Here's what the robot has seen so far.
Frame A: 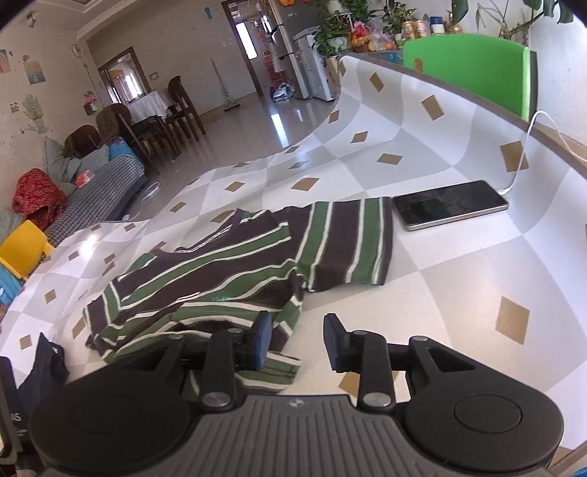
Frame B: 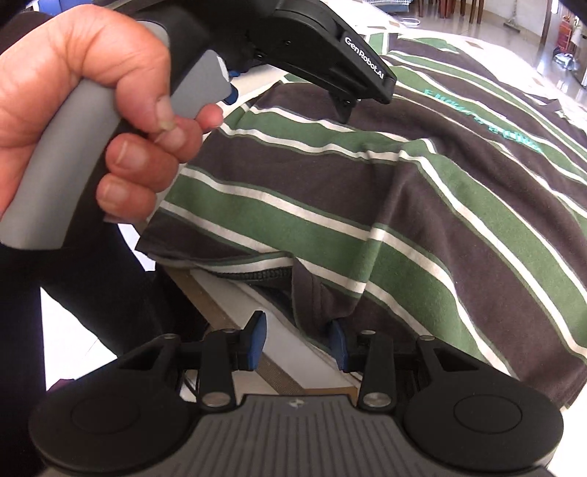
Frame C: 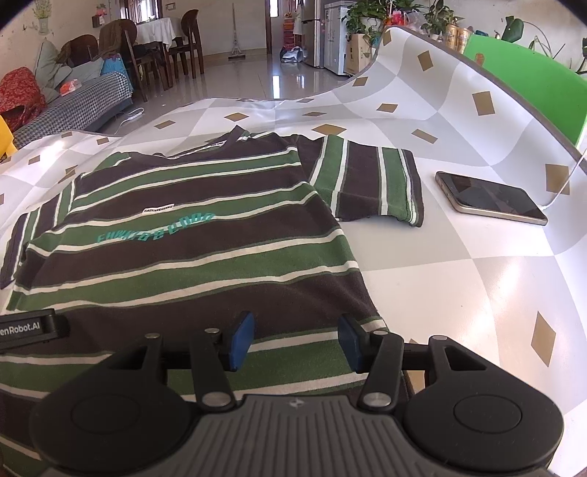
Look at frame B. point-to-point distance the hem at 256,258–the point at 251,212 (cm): 3
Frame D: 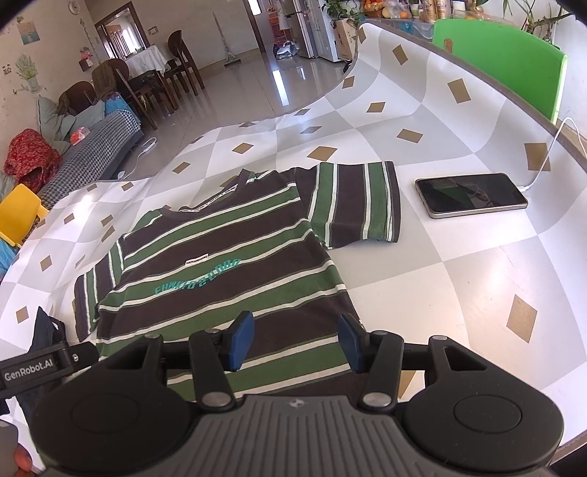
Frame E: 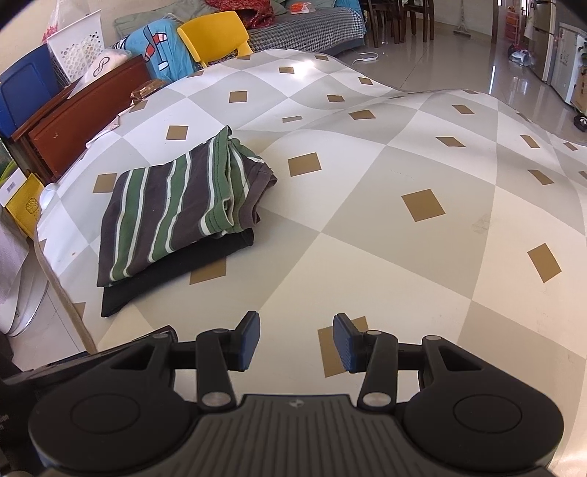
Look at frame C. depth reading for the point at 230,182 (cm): 30
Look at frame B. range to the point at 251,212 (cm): 17
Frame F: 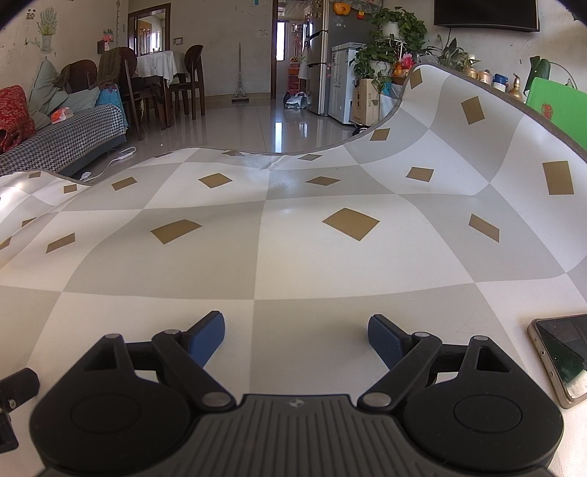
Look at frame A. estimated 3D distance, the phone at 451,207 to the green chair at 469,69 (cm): 27
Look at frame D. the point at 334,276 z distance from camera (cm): 29
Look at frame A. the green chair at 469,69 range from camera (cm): 31
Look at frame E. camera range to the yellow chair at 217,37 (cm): 68
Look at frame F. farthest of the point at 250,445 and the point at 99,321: point at 99,321
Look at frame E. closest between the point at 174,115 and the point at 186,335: point at 186,335
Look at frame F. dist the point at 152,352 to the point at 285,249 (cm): 16
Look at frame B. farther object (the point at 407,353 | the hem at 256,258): hem at 256,258
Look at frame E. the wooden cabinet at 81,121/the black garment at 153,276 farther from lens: wooden cabinet
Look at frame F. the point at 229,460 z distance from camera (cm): 4
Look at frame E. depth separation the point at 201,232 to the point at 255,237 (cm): 5
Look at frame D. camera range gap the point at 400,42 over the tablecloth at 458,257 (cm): 16
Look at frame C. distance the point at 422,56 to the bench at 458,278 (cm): 54
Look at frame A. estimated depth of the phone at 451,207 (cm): 32
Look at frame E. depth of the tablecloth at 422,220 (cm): 28
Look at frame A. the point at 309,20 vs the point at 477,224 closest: point at 477,224
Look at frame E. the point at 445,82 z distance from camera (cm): 123
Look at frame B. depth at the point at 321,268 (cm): 15
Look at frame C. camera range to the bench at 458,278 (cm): 21
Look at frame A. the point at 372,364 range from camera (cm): 7
